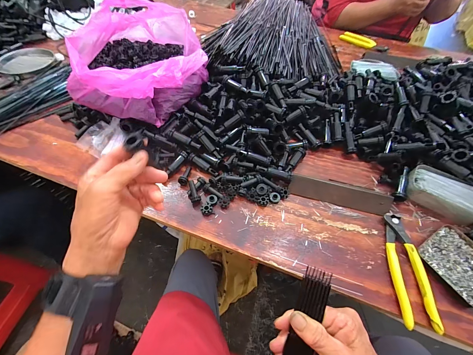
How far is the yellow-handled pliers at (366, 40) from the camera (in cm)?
76.9
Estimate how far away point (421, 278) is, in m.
0.334
